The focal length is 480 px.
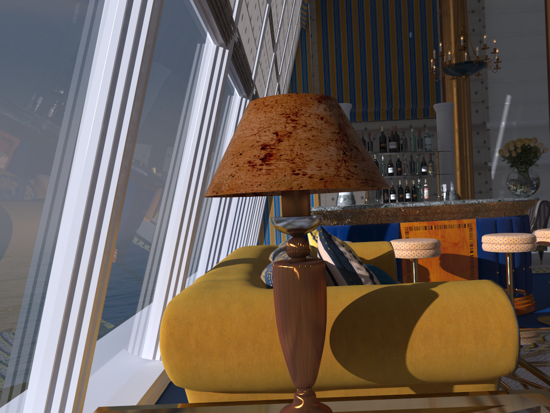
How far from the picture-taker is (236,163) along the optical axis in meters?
1.02

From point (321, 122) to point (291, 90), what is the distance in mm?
9973

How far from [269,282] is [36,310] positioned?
64.0 ft

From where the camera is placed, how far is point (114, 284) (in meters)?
19.4

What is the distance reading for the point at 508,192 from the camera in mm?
10507

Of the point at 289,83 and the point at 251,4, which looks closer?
the point at 251,4

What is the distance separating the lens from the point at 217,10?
2607 millimetres

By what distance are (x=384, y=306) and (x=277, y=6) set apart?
16.6ft

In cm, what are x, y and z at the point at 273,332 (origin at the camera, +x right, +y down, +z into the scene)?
(-3, 33, 129)

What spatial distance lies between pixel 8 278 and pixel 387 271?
732 inches

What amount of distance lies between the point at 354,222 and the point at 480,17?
8744 mm

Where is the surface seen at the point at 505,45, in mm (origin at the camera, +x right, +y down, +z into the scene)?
(4829, -3634, 10467)

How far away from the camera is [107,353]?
2.30 metres

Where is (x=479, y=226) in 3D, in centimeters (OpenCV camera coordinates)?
(170, 13, 418)

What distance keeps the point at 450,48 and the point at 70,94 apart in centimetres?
1592

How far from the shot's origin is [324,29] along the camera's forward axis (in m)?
10.5

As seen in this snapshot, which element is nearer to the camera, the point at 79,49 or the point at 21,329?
the point at 21,329

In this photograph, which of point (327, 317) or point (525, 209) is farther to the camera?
point (525, 209)

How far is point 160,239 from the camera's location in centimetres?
1999

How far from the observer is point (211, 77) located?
3168 millimetres

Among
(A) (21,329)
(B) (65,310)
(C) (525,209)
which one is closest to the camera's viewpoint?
(B) (65,310)

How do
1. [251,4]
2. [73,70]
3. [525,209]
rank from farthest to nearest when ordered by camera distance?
[73,70], [525,209], [251,4]

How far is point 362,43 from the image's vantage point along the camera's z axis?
414 inches
